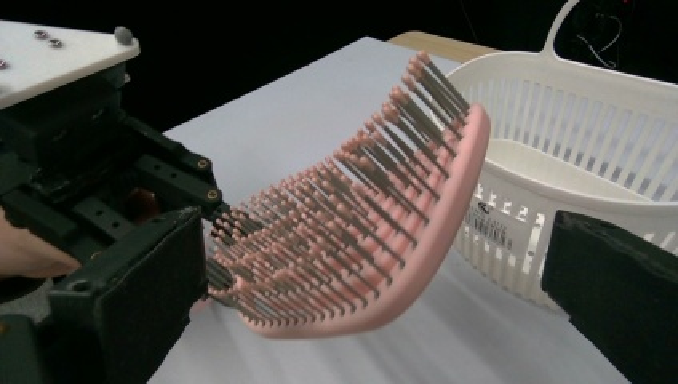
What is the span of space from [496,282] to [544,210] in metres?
0.084

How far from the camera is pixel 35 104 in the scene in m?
0.137

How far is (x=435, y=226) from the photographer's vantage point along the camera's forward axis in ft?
0.241

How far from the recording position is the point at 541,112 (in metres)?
0.247

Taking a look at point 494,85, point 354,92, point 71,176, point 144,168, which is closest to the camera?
point 71,176

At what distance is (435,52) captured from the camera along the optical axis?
1.706 ft

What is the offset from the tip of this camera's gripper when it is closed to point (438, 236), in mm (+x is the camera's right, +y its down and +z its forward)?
(12, 3, -39)

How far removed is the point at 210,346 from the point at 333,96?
0.326 meters

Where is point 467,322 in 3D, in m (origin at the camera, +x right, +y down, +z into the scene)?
(0.080, 0.081, 0.214)

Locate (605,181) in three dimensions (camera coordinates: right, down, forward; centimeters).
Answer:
(17.9, -0.7, 23.1)

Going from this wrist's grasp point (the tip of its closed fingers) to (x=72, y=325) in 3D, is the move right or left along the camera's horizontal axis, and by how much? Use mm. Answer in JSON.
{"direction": "left", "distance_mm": 50}

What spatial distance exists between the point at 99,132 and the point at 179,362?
15.9cm

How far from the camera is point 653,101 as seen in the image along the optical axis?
0.190 m

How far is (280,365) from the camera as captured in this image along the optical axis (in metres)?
0.218

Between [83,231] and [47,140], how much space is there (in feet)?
0.138

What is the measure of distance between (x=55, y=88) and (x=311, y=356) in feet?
0.632

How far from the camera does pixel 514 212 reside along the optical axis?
0.170m

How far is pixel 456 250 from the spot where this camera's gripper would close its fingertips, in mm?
162

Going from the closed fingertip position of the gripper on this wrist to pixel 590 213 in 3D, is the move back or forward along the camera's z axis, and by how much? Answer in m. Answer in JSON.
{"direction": "forward", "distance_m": 0.030}

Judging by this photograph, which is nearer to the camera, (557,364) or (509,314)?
(557,364)

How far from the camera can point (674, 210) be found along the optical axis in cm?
13.1

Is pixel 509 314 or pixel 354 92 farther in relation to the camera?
pixel 354 92

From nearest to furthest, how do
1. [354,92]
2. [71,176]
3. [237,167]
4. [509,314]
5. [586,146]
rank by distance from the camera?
[71,176], [509,314], [586,146], [237,167], [354,92]

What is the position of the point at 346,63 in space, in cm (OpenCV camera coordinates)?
(1.2, -19.2, 51.8)

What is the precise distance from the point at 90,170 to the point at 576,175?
0.299 m

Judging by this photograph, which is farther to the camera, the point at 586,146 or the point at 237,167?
the point at 237,167

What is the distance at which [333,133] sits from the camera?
1.292ft
